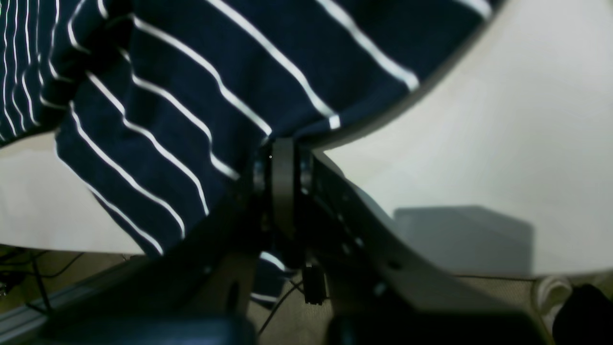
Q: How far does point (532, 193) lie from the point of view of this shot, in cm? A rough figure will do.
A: Roughly 8 centimetres.
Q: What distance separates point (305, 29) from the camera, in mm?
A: Close to 94 millimetres.
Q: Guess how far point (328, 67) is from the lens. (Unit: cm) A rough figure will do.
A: 9 centimetres, roughly.
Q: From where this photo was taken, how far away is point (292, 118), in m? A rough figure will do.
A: I'd estimate 0.10 metres.
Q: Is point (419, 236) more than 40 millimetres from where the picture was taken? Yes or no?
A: Yes.
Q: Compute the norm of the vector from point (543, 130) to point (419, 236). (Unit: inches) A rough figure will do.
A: Roughly 2 inches.
